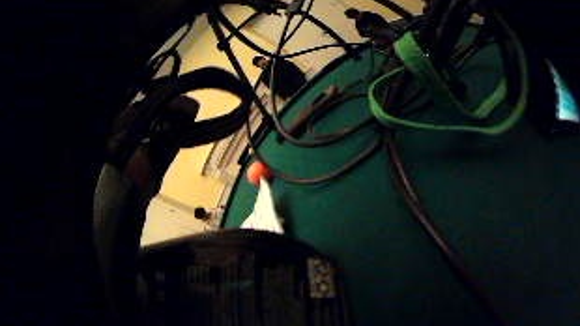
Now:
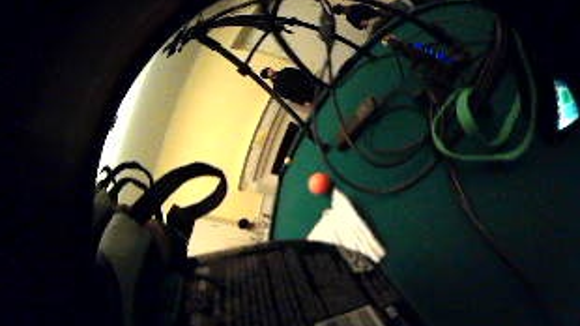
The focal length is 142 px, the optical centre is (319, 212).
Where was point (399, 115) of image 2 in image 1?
[354, 101]
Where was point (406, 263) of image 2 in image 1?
hidden
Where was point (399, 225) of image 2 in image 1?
[320, 223]
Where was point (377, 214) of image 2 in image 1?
[301, 208]
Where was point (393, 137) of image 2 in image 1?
[341, 123]
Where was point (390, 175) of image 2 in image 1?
[325, 162]
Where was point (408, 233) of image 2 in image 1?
[328, 234]
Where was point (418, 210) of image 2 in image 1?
[345, 205]
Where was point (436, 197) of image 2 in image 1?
[372, 188]
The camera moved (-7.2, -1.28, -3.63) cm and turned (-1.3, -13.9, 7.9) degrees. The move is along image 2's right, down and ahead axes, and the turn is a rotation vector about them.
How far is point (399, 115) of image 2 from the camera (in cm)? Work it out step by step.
Same point in image 1: (354, 101)
Lens distortion: too large to triangulate
Estimated depth ≈ 20.1 cm
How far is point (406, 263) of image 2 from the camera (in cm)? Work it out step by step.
Same point in image 1: hidden, so can't triangulate
Estimated depth ≈ 15.5 cm
